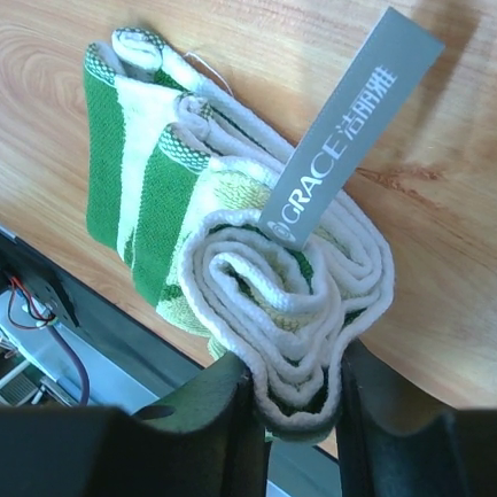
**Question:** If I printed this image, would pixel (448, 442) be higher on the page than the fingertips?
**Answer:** no

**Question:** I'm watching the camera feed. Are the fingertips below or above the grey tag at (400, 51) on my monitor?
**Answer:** below

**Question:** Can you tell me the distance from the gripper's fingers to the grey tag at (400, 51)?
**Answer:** ~91 millimeters

